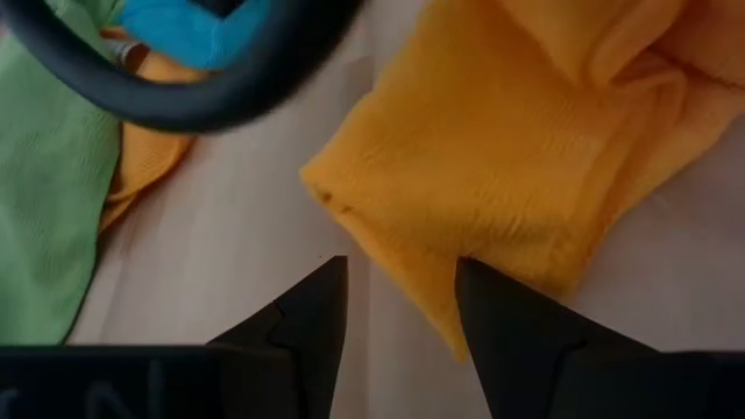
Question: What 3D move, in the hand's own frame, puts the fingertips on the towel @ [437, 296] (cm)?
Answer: Right: 0.9 centimeters, down: 1.0 centimeters, forward: 0.7 centimeters

